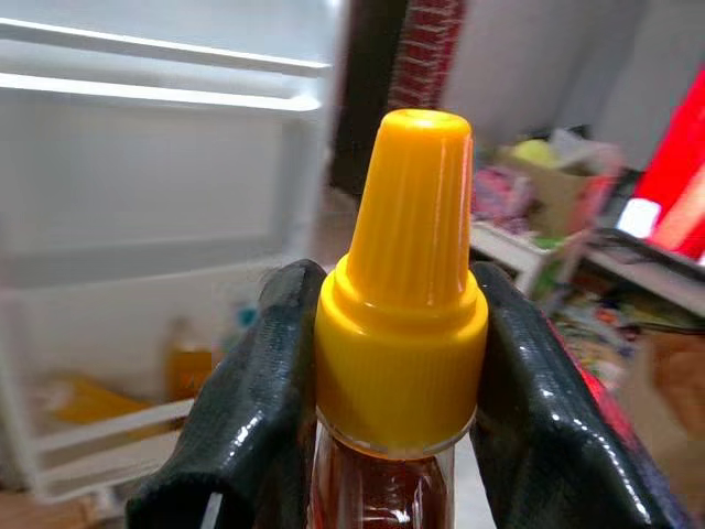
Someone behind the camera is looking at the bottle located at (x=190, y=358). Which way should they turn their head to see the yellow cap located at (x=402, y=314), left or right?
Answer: right
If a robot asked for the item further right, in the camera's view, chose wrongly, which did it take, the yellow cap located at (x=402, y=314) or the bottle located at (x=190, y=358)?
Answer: the bottle
